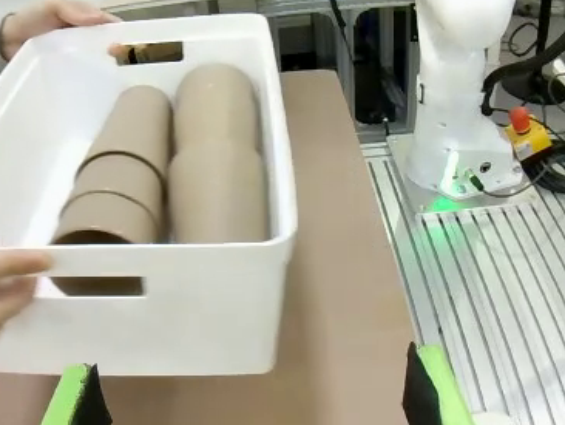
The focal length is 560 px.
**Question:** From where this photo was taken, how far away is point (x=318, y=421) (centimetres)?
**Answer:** 52.2 centimeters.

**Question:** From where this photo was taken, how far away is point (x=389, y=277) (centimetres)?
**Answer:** 66.0 centimeters.

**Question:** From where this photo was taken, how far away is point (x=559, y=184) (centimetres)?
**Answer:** 97.9 centimeters.

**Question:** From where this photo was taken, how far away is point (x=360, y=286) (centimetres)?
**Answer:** 65.1 centimeters.

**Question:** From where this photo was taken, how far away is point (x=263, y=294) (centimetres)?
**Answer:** 32.4 centimeters.

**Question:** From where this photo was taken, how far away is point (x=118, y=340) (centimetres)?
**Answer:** 34.2 centimeters.

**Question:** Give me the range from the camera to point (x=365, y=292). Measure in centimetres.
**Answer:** 64.5 centimeters.

